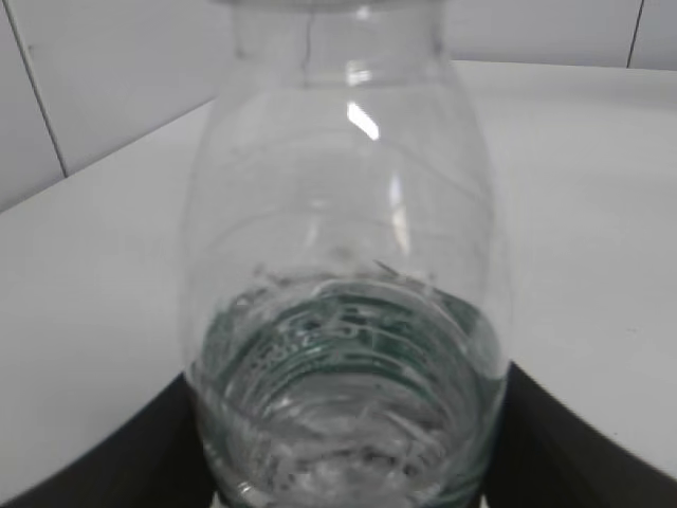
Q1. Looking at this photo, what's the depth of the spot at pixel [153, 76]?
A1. 0.466 meters

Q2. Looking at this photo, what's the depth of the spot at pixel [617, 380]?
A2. 0.205 meters

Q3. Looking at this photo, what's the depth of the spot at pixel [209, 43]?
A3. 0.529 meters

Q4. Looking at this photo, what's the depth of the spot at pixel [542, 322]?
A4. 0.234 meters

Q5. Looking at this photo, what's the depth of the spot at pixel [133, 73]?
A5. 0.445 meters

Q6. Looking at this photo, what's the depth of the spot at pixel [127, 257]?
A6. 0.300 meters

